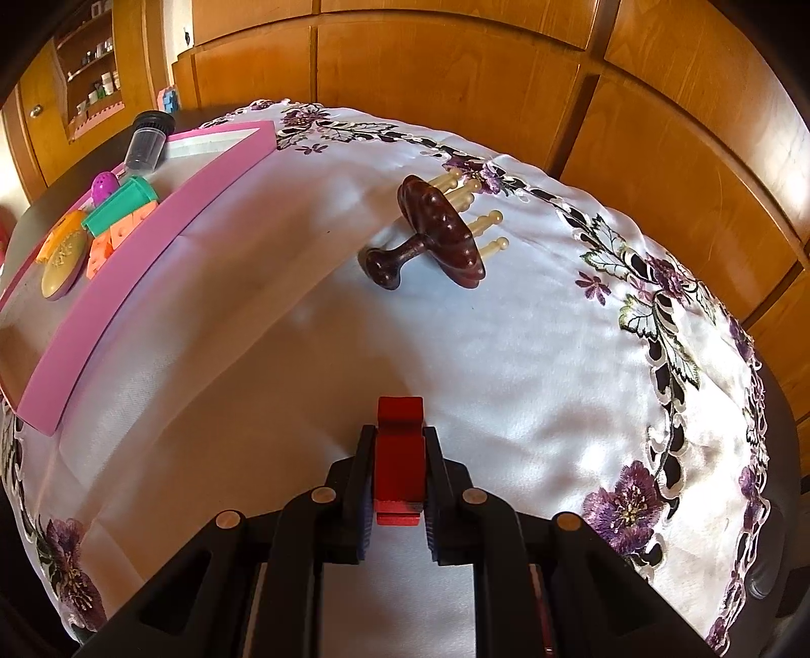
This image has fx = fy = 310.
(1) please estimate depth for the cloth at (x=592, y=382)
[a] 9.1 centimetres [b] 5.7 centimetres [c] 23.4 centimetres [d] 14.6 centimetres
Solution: d
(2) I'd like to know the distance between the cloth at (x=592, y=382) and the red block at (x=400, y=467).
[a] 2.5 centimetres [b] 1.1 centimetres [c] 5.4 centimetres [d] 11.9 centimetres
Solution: d
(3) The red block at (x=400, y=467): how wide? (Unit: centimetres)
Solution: 1.6 centimetres
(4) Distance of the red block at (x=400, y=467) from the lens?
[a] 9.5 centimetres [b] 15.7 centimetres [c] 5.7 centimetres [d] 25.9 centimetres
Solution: a
